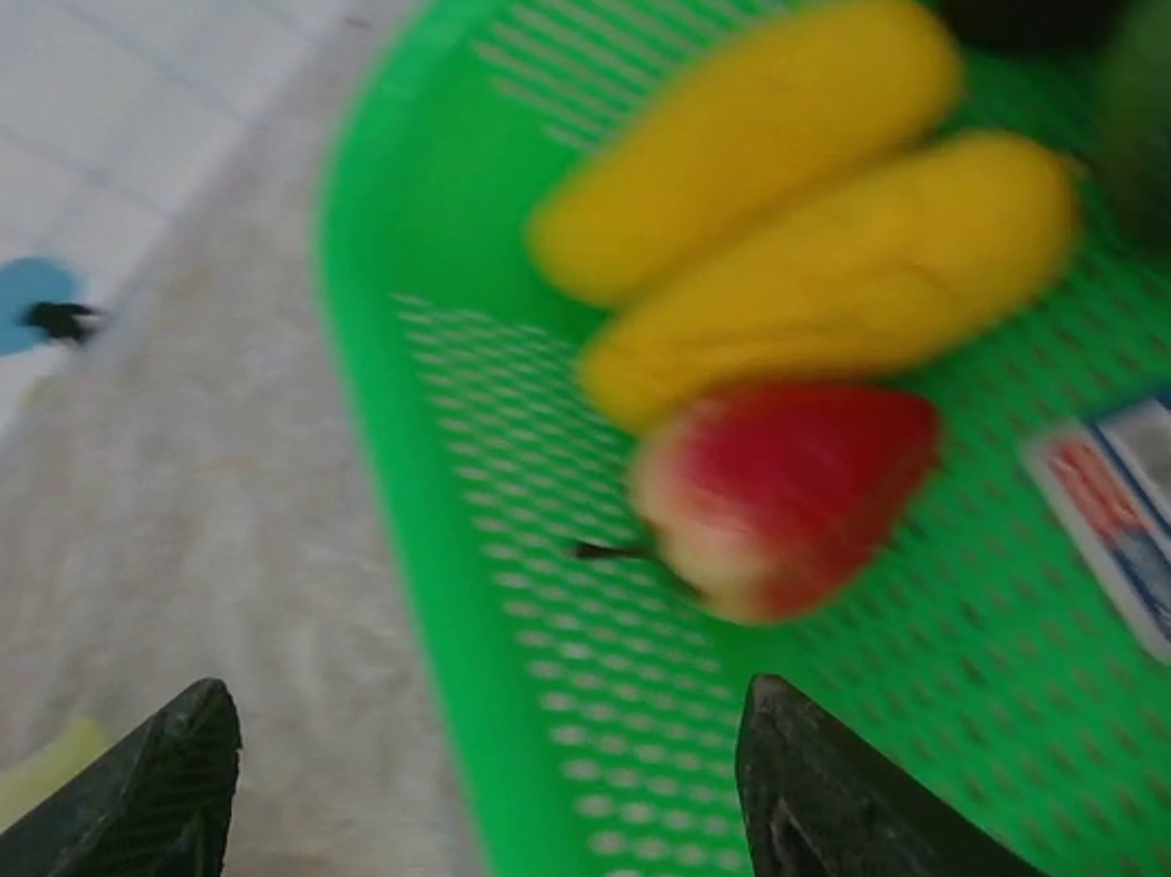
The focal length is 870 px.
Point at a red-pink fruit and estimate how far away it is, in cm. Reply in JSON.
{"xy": [784, 497], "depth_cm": 19.0}
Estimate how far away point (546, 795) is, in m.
0.174
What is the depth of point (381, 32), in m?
0.417
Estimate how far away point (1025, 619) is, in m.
0.203
